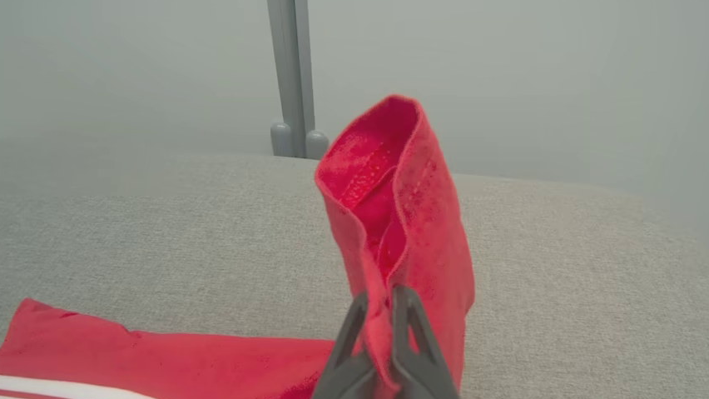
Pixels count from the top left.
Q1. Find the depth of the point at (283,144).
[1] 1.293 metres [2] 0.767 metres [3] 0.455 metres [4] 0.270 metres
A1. [2]

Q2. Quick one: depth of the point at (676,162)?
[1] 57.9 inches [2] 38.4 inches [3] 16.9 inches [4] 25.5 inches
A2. [4]

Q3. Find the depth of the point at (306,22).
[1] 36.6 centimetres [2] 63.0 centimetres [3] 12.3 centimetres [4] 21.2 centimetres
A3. [2]

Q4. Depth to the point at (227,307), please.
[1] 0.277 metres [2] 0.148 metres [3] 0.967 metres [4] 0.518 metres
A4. [1]

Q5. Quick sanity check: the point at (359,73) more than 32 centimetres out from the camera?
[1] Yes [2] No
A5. [1]

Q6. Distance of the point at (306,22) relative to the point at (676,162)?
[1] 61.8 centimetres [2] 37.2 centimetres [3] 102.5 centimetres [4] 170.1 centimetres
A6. [1]

